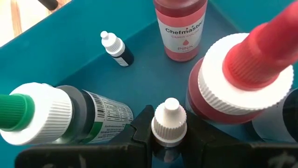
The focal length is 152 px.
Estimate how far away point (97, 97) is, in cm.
9.9
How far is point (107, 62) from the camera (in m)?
0.176
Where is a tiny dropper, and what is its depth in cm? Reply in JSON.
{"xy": [116, 49], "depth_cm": 13.7}
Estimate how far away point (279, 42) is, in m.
0.030
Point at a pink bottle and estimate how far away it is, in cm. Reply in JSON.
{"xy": [181, 28], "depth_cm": 10.1}
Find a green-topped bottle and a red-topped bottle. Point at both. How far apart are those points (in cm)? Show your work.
Green-topped bottle: at (56, 116), depth: about 6.4 cm
Red-topped bottle: at (242, 80), depth: about 4.4 cm
Gap in the image plane: about 6.8 cm
Depth gap = 6.4 - 4.4 = 2.0 cm
Total distance = sqrt(gap in the image plane^2 + depth gap^2) = sqrt(6.8^2 + 2.0^2) = 7.1 cm
